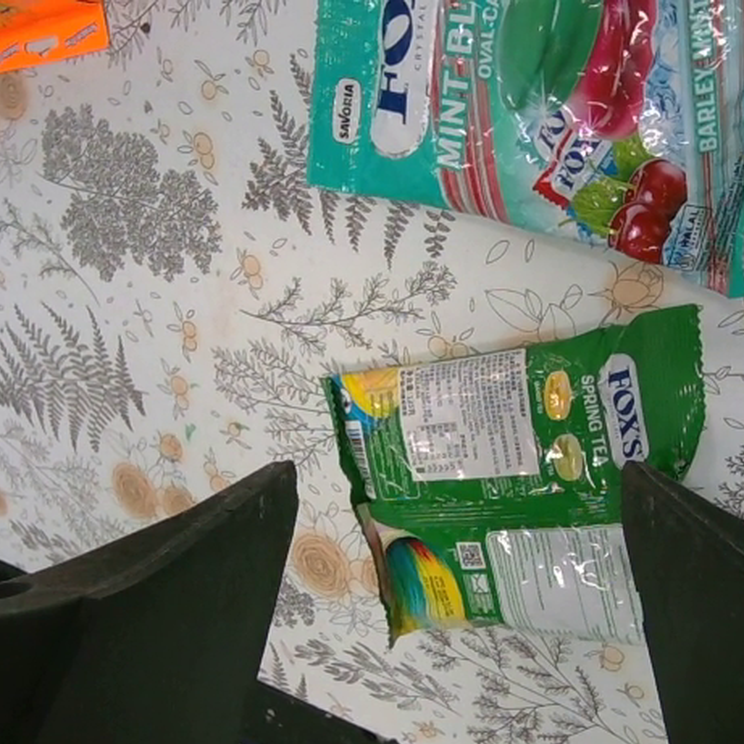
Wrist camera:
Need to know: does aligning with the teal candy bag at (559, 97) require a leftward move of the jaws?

No.

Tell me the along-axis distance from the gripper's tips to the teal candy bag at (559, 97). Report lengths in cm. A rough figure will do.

12 cm.

